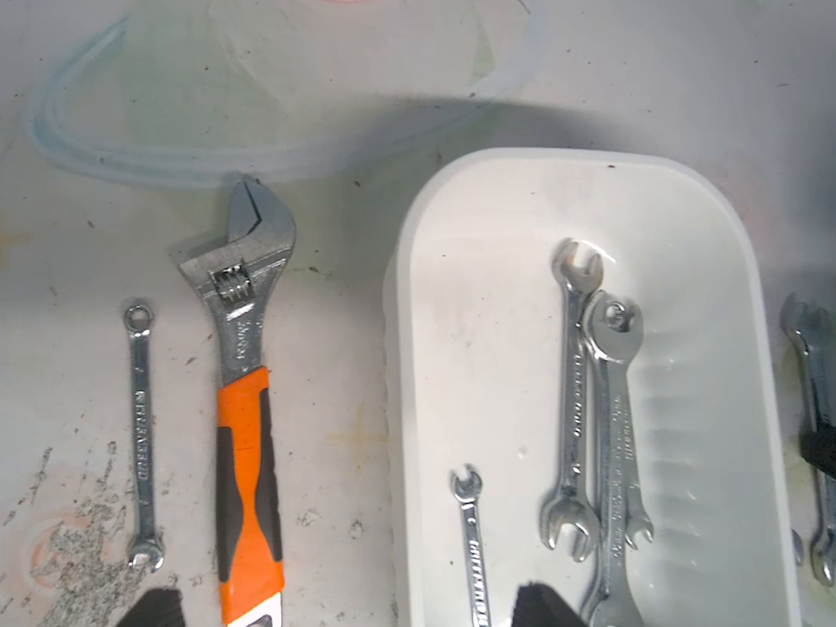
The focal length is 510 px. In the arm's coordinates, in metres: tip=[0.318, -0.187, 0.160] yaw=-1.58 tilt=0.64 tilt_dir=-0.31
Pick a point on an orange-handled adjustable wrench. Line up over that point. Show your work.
Orange-handled adjustable wrench: pixel (233, 276)
Going straight down, the gripper lands at: (281, 455)
Gap right in the picture ≈ -0.024 m
Gap up in the picture ≈ 0.078 m
Picture right, in the arm's axes = (cos(yaw), sin(yaw)) = (cos(-1.58), sin(-1.58)) = (-0.009, -1.000)
Picture up, in the arm's axes = (-sin(yaw), cos(yaw)) = (1.000, -0.009)
Move = gap right × picture right + gap up × picture up = -0.024 × (-0.009, -1.000) + 0.078 × (1.000, -0.009) = (0.078, 0.023) m
Target = tip + move = (0.318, -0.187) + (0.078, 0.023) = (0.396, -0.164) m
Length of the move = √(0.078² + 0.023²) = 0.081 m
Lined up already (within 0.02 m)? 0.081 ≥ 0.02, so no
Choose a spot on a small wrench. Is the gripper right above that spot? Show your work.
Small wrench: pixel (147, 551)
Going straight down, the gripper lands at: (281, 455)
Gap right in the picture ≈ -0.058 m
Gap up in the picture ≈ -0.036 m
Picture right, in the arm's axes = (cos(yaw), sin(yaw)) = (cos(-1.58), sin(-1.58)) = (-0.009, -1.000)
Picture up, in the arm's axes = (-sin(yaw), cos(yaw)) = (1.000, -0.009)
Move = gap right × picture right + gap up × picture up = -0.058 × (-0.009, -1.000) + (-0.036) × (1.000, -0.009) = (-0.035, 0.058) m
Target = tip + move = (0.318, -0.187) + (-0.035, 0.058) = (0.283, -0.129) m
Length of the move = √((-0.035)² + 0.058²) = 0.068 m
Lined up (within 0.02 m)? 0.068 ≥ 0.02, so no
